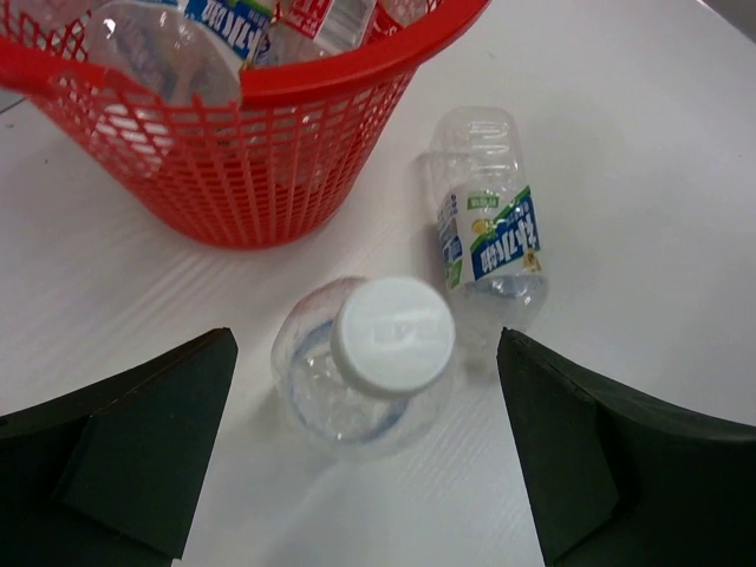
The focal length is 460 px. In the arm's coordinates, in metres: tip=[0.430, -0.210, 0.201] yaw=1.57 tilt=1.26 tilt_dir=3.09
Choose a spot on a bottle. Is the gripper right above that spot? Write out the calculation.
Bottle: pixel (497, 284)
Going straight down, the gripper lands at: (361, 341)
Offset right in the picture ≈ 0.101 m
Offset up in the picture ≈ 0.075 m
Picture right, in the arm's axes = (cos(yaw), sin(yaw)) = (cos(1.57), sin(1.57)) = (0.001, 1.000)
Picture up, in the arm's axes = (-sin(yaw), cos(yaw)) = (-1.000, 0.001)
Move = offset right × picture right + offset up × picture up = 0.101 × (0.001, 1.000) + 0.075 × (-1.000, 0.001) = (-0.075, 0.101) m
New position = tip + move = (0.430, -0.210) + (-0.075, 0.101) = (0.355, -0.109) m
Distance to move = √((-0.075)² + 0.101²) = 0.126 m
Lined up (within 0.02 m)? 0.126 ≥ 0.02, so no
